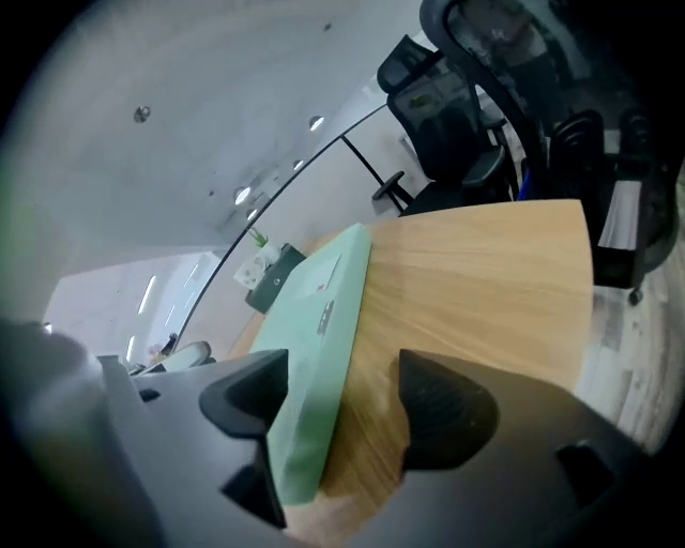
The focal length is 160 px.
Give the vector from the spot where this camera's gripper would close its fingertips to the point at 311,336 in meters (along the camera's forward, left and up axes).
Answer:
(0.016, 0.017, 0.000)

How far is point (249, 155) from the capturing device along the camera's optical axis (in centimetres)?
336.0

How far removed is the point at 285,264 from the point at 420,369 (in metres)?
0.497

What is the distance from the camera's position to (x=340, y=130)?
3.958m

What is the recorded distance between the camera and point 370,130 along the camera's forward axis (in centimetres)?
81.7

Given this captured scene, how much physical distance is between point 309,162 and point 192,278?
520.3cm

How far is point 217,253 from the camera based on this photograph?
159.88 inches

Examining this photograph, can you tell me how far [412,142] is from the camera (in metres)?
0.721

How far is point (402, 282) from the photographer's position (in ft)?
0.504

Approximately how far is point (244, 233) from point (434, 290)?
0.720 meters

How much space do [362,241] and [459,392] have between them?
0.529ft

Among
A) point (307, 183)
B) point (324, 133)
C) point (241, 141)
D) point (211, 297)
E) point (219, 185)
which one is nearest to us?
point (211, 297)

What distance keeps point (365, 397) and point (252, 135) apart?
189.79 inches

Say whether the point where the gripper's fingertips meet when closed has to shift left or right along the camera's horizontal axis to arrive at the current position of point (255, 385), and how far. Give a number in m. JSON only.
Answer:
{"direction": "left", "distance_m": 0.030}

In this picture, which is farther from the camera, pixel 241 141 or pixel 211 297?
pixel 241 141

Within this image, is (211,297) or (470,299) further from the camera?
(211,297)

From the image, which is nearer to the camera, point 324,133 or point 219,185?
point 219,185

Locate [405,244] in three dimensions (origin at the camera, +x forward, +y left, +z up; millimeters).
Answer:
(172, -70, 29)

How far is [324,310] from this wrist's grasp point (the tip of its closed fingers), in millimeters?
33

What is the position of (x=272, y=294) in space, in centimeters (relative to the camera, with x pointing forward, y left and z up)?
(50.3, 23.0, -7.9)

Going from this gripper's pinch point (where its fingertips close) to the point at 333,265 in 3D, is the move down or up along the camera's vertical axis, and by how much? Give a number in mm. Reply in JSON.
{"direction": "up", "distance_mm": 58}

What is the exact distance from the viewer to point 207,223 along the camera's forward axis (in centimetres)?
362.9

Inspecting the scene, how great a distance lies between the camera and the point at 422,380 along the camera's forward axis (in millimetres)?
64

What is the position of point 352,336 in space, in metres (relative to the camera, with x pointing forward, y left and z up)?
(0.131, -0.009, -0.056)

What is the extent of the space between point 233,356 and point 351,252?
642 mm

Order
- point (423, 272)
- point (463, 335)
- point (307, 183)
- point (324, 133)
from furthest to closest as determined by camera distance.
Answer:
point (324, 133), point (307, 183), point (423, 272), point (463, 335)

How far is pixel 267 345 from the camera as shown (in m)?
0.163
